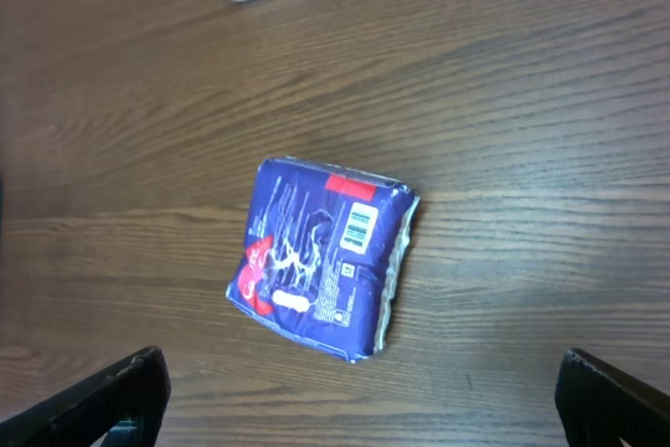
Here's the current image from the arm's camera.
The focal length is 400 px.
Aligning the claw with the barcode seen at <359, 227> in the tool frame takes 0.002 m left and 0.050 m down.
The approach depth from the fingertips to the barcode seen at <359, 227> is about 0.182 m.
